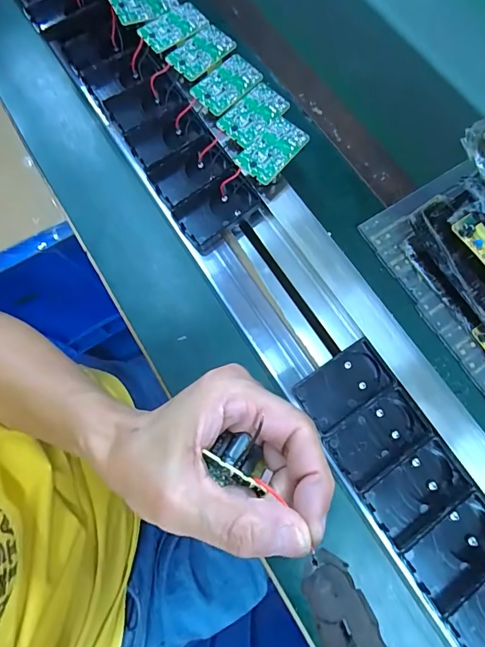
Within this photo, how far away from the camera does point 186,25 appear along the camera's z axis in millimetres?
352

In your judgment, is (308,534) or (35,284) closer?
(308,534)

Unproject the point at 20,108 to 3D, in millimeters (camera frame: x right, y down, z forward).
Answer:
(-269, -264, 462)

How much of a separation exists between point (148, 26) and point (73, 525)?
0.47 metres

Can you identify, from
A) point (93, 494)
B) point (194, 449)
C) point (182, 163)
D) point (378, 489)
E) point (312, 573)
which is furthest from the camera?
point (93, 494)

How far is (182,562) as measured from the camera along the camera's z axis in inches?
17.76

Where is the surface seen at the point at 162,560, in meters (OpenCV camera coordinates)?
(-0.081, 0.242, 0.451)

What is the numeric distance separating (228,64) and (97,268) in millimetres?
245

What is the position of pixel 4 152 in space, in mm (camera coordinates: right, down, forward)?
(-278, -206, 457)

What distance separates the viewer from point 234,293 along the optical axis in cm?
39.0

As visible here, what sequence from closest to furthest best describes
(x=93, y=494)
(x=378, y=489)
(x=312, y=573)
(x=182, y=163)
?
(x=312, y=573)
(x=378, y=489)
(x=182, y=163)
(x=93, y=494)

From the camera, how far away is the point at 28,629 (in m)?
0.33

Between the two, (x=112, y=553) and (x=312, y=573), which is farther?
(x=112, y=553)

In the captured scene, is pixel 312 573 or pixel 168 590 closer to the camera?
pixel 312 573

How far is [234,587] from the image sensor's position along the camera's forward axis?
1.460 ft

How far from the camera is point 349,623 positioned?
0.513 ft

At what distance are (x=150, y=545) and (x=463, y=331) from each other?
1.268ft

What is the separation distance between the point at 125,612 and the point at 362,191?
0.50m

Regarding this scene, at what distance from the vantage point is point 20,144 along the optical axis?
1.486 feet

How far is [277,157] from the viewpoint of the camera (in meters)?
0.32

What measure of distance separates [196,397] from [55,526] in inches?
9.05

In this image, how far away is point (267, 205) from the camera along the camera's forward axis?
0.35 meters

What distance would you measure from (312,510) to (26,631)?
0.28m
